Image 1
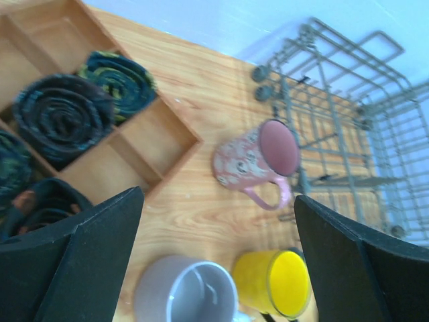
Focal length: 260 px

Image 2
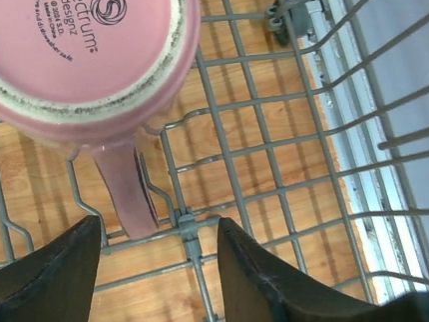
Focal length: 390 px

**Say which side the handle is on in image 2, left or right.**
Left

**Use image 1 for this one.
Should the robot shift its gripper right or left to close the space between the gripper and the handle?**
Right

